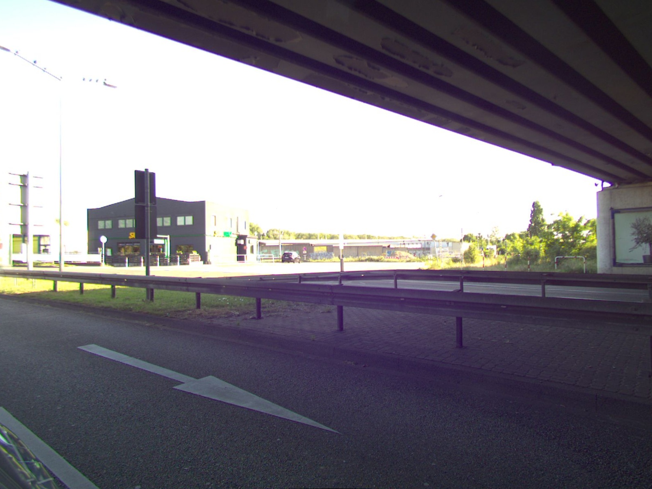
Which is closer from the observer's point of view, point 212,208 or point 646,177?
point 646,177

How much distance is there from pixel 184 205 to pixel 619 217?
4293cm

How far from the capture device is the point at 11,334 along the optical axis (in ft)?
25.3

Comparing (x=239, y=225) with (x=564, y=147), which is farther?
(x=239, y=225)

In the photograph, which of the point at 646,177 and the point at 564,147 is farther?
the point at 646,177

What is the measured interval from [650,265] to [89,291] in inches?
983

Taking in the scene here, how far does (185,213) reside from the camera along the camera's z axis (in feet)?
160

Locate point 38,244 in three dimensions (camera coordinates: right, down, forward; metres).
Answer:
(-43.18, -0.02, 61.97)

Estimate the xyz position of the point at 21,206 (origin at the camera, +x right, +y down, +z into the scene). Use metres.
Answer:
(-15.57, -1.90, 21.14)

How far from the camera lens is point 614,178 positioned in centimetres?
2038

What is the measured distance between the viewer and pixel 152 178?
447 inches

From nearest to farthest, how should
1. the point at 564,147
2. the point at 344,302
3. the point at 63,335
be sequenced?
the point at 344,302 < the point at 63,335 < the point at 564,147

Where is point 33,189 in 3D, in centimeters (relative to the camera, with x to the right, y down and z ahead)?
(-1532, -279, 2162)

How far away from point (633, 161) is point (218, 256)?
42.7 meters

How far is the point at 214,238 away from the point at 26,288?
3319 cm

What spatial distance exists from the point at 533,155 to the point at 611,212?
9058 millimetres

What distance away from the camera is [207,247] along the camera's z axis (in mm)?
48351

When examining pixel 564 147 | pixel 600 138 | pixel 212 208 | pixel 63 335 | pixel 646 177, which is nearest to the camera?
pixel 63 335

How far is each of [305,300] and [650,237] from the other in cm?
2104

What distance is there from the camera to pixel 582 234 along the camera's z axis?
47020 mm

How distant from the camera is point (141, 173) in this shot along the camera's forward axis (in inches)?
438

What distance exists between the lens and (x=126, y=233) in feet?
170

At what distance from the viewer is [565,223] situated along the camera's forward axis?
48.4m
